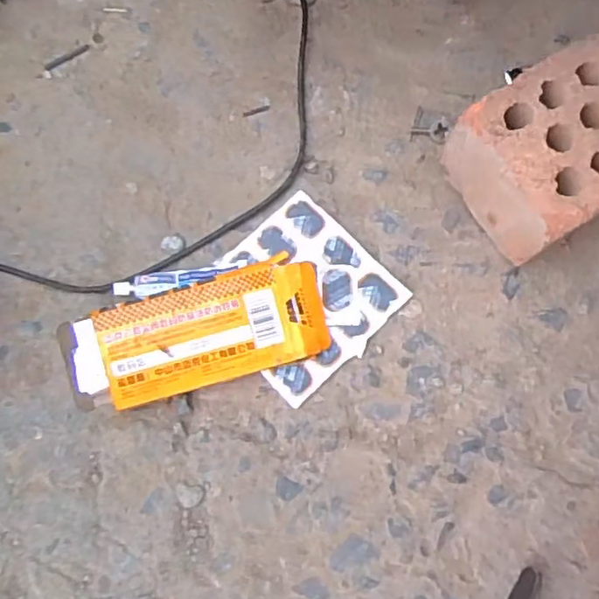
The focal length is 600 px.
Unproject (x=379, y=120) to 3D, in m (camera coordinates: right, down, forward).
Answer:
(0.068, -0.151, 0.508)

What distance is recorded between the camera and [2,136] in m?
0.50

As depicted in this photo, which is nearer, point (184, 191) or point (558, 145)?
point (558, 145)

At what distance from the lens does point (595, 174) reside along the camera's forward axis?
0.40 m

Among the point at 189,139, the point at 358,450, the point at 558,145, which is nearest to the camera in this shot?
the point at 558,145

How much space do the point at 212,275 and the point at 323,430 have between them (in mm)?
144

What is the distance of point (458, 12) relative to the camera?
0.53 m

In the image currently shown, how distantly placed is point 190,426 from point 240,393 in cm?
4.4

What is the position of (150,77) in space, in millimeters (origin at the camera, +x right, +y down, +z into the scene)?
(-127, -189, 514)

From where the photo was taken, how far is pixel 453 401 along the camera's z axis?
0.46 metres

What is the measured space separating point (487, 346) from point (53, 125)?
39.8 centimetres

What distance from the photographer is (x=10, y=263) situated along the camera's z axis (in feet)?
1.57

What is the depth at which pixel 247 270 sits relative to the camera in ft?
1.47

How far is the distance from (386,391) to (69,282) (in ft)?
0.86

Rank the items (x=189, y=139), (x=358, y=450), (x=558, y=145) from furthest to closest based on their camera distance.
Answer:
(x=189, y=139) > (x=358, y=450) > (x=558, y=145)

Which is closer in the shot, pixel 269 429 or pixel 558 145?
pixel 558 145

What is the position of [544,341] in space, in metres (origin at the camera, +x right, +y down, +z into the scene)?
(0.192, 0.033, 0.472)

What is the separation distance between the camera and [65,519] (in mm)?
442

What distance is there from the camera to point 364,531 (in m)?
0.44

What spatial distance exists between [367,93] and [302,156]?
8.1 centimetres

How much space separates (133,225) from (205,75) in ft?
0.47

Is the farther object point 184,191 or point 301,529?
point 184,191

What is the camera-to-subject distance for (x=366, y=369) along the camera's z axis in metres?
0.46
